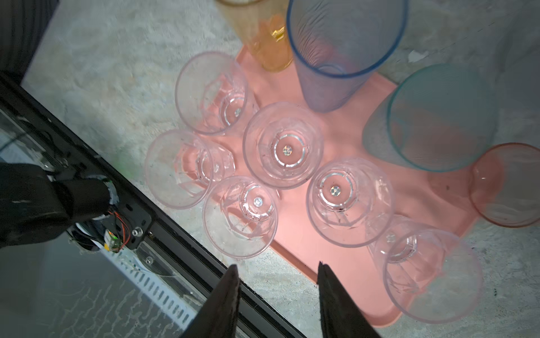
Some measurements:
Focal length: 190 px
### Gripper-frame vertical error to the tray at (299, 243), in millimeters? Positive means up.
-134

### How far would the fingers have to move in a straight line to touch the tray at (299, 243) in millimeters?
200

